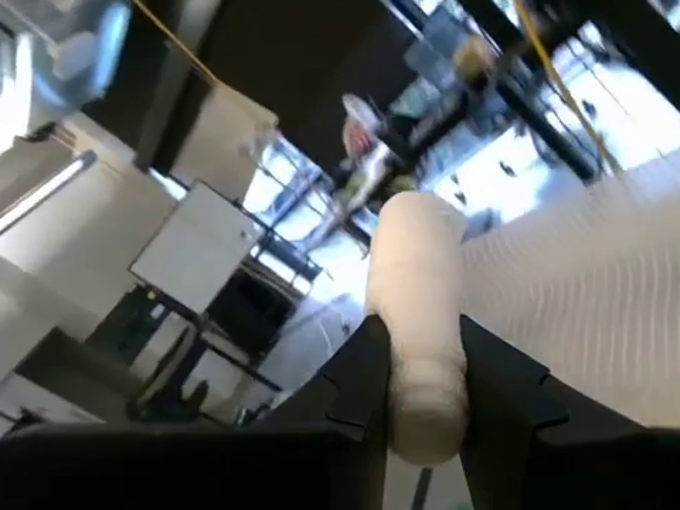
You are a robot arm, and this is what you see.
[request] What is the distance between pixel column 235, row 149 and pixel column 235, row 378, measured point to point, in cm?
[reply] 212.8
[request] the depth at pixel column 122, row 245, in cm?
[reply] 453.5
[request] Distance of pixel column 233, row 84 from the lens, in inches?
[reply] 146.1
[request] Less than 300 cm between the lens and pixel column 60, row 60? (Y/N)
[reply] Y.
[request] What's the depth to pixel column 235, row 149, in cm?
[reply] 417.7
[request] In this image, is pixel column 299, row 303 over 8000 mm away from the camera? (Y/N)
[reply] N.
